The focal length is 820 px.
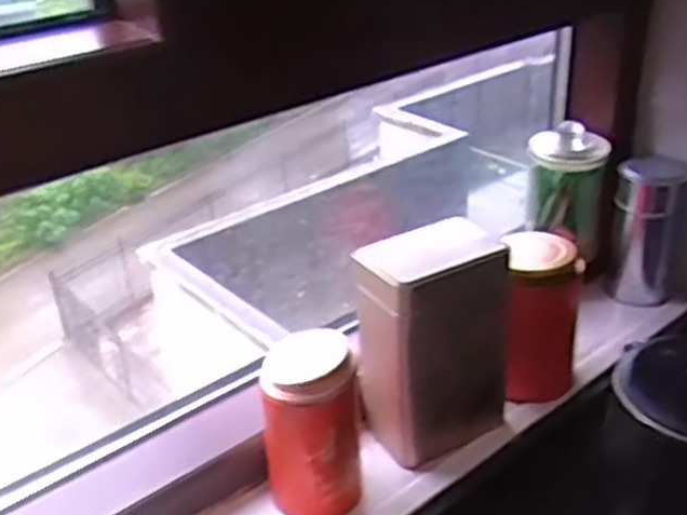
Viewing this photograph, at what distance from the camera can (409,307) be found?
2.302 feet

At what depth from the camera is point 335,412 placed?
2.249 feet

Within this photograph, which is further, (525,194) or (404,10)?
(404,10)

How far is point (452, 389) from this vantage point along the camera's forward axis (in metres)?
0.775

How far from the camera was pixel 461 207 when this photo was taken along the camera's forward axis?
0.997m

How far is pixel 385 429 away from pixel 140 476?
0.749 feet

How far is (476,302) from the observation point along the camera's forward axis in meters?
0.738

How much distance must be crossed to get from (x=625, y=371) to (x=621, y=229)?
395 millimetres

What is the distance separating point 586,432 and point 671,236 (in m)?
0.309

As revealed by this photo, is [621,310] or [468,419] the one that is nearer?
[468,419]

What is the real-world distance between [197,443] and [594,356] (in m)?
0.454

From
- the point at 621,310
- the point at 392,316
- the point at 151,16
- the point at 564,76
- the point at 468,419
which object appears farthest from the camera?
the point at 621,310

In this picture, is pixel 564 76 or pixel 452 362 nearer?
pixel 452 362

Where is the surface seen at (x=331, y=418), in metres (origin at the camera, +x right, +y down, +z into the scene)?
(-0.010, 0.134, 0.688)

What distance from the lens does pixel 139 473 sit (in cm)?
72.9

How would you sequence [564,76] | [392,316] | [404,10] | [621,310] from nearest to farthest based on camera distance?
[392,316] < [564,76] < [621,310] < [404,10]

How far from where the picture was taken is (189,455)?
74.4cm

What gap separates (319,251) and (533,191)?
12.18 inches

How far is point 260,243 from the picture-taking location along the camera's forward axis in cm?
86.4

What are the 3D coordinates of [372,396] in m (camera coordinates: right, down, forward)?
(0.028, 0.136, 0.804)

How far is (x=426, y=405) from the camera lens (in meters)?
0.765

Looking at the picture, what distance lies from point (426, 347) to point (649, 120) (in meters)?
0.486

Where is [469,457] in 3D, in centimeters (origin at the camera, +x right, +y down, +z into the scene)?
(12.4, 19.8, 81.0)
